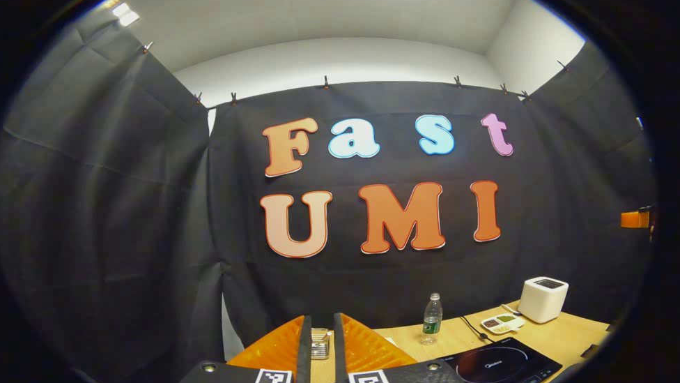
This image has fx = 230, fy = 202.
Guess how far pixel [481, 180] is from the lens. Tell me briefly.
Along the camera's viewing axis, pixel [481, 180] is 0.885 m out.
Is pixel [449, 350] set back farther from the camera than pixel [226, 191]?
nope
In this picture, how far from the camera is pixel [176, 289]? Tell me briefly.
The range from the camera to pixel [176, 289] is 0.594 m.
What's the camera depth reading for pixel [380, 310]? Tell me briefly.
Looking through the camera, pixel [380, 310] is about 0.810 m away.
